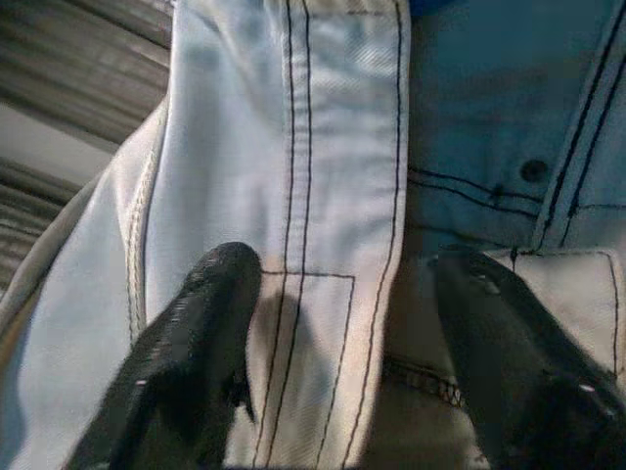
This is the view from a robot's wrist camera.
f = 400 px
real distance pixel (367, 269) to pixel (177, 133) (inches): 2.9
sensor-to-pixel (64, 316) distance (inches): 4.9
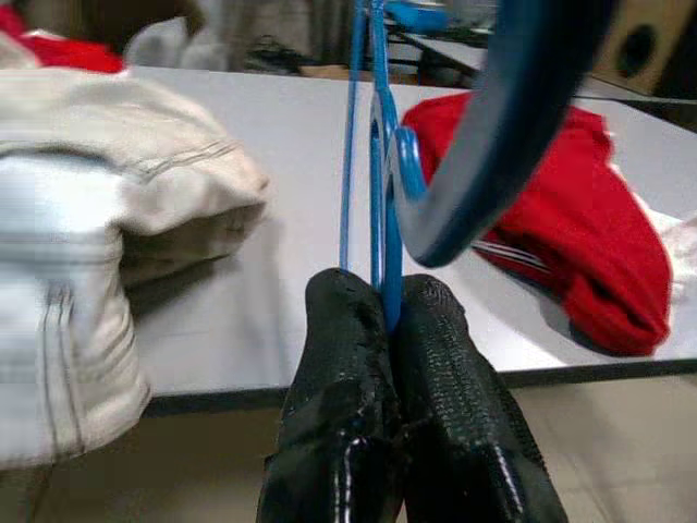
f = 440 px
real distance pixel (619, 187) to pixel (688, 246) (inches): 2.6
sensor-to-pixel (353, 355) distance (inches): 2.5
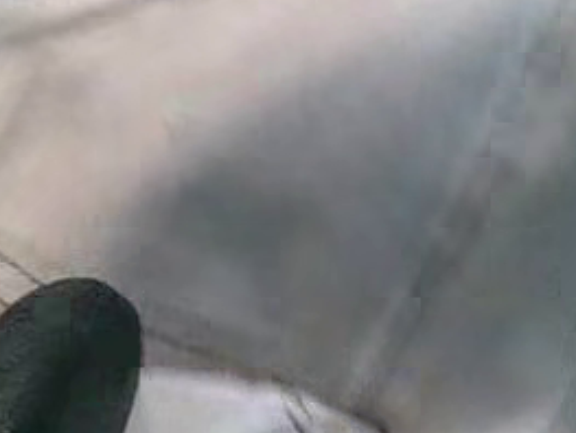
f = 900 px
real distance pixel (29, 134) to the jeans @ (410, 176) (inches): 2.7
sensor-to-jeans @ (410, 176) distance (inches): 4.8
